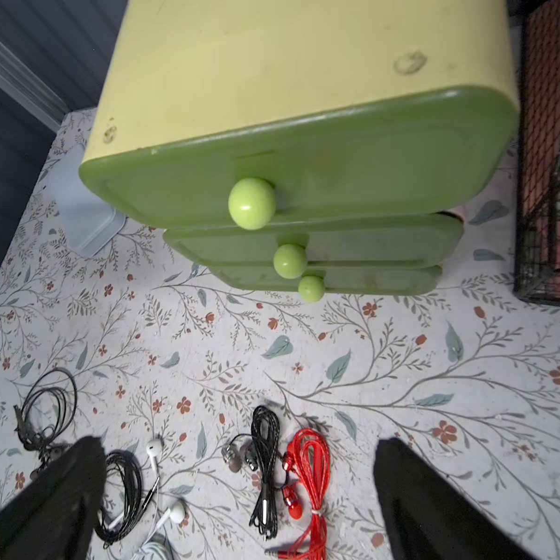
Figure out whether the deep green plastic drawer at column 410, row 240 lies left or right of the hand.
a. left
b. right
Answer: b.
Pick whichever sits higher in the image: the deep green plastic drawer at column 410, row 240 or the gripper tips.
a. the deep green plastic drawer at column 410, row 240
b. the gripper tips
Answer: a.
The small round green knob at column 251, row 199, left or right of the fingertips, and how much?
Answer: right 3 millimetres
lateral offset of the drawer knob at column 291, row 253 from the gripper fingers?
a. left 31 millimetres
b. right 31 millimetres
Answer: b.
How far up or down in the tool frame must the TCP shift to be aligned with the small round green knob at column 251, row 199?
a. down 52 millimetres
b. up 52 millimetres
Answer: b.
